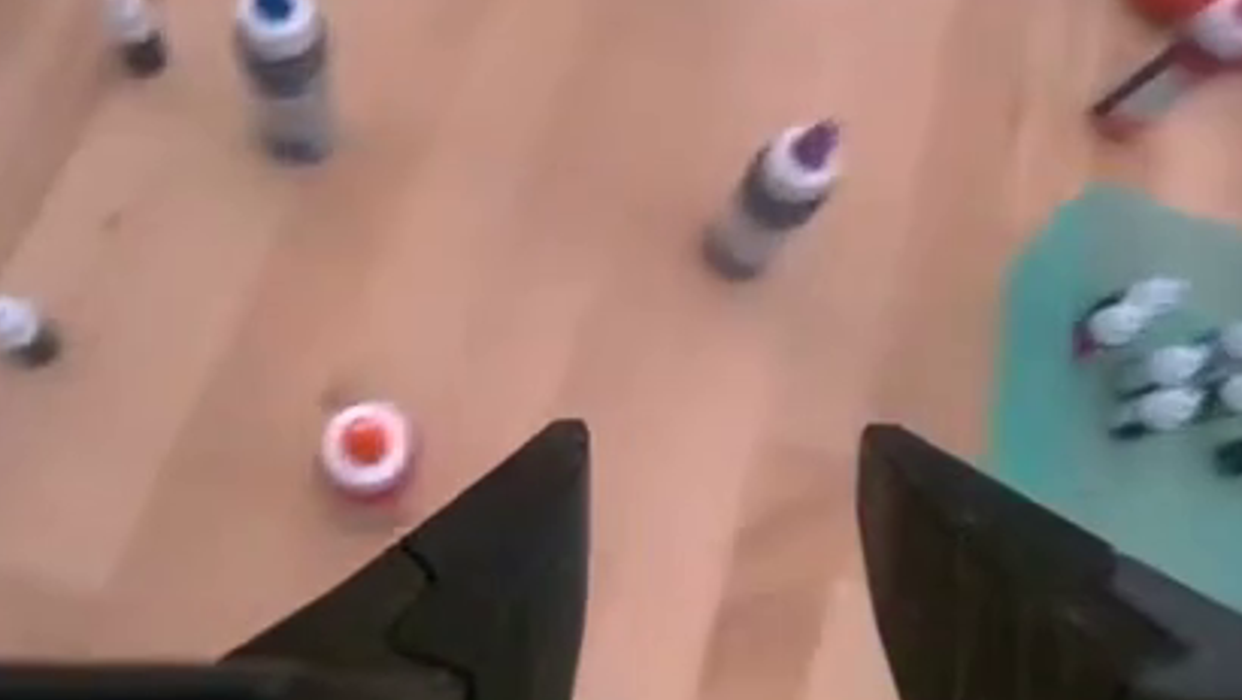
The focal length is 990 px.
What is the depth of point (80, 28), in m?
0.45
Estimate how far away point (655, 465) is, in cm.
43.8
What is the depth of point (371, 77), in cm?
47.2
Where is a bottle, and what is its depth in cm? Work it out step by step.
Pixel: (789, 183)
Edges: (746, 170), (804, 223)
Span in the image = √((804 − 746)² + (223 − 170)²) = 79 px
Actual span ≈ 3.3 cm
Depth = focal length × actual span ÷ span in the image = 990 × 3.3 ÷ 79 = 41.4 cm
